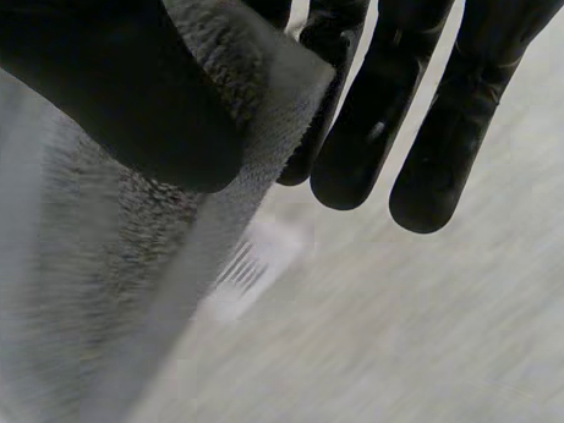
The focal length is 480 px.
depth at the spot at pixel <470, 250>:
59 centimetres.
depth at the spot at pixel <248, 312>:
60 centimetres.
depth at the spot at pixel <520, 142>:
60 centimetres.
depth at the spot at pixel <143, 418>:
59 centimetres.
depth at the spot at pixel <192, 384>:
59 centimetres.
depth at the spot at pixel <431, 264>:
59 centimetres.
